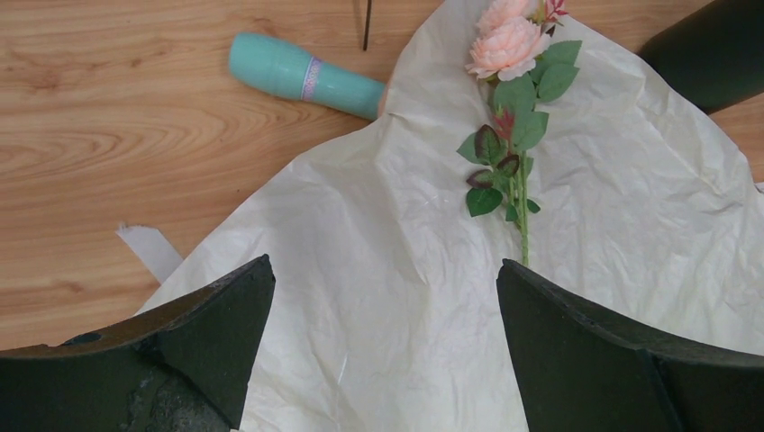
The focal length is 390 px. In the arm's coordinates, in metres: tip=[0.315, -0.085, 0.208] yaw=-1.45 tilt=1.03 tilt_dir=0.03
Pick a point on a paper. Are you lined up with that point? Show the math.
Paper: at (383, 355)
Where the gripper would land, going straight down: (354, 267)
Error right in the picture ≈ 0.029 m
Error up in the picture ≈ -0.072 m
Picture right, in the arm's axes = (cos(yaw), sin(yaw)) = (cos(-1.45), sin(-1.45)) = (0.121, -0.993)
Picture up, in the arm's axes = (-sin(yaw), cos(yaw)) = (0.993, 0.121)
Move = error right × picture right + error up × picture up = 0.029 × (0.121, -0.993) + (-0.072) × (0.993, 0.121) = (-0.068, -0.038) m
New position = tip + move = (0.315, -0.085) + (-0.068, -0.038) = (0.247, -0.123) m
Length of the move = √((-0.068)² + (-0.038)²) = 0.078 m
Lined up (within 0.02 m)? 0.078 ≥ 0.02, so no
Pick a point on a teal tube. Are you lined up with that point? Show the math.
Teal tube: at (271, 65)
Where the gripper would land, going straight down: (354, 267)
Error right in the picture ≈ -0.070 m
Error up in the picture ≈ 0.157 m
Picture right, in the arm's axes = (cos(yaw), sin(yaw)) = (cos(-1.45), sin(-1.45)) = (0.121, -0.993)
Picture up, in the arm's axes = (-sin(yaw), cos(yaw)) = (0.993, 0.121)
Move = error right × picture right + error up × picture up = -0.070 × (0.121, -0.993) + 0.157 × (0.993, 0.121) = (0.147, 0.089) m
New position = tip + move = (0.315, -0.085) + (0.147, 0.089) = (0.462, 0.004) m
Length of the move = √(0.147² + 0.089²) = 0.172 m
Lined up (within 0.02 m)? 0.172 ≥ 0.02, so no
